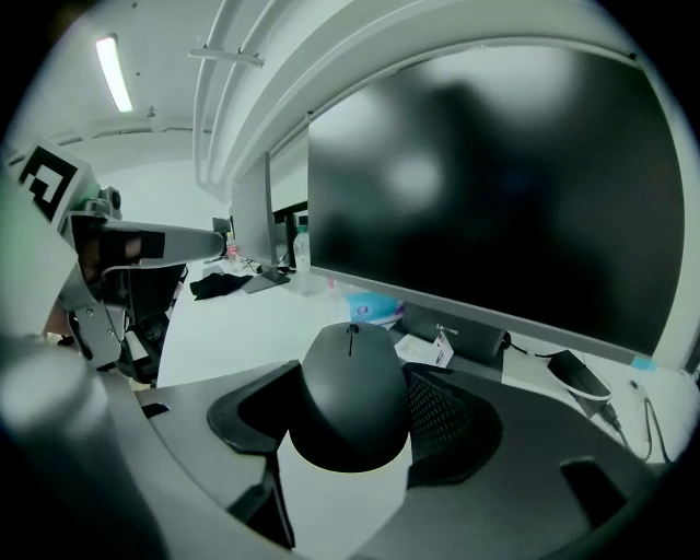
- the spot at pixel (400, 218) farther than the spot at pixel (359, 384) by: 97 mm.
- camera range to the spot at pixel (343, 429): 69 mm.
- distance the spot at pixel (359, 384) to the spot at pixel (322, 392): 22 mm.
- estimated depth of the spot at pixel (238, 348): 280 mm.
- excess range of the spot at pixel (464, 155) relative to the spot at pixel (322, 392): 34 mm.
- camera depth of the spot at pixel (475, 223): 130 mm.
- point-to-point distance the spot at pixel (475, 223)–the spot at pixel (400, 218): 81 mm.
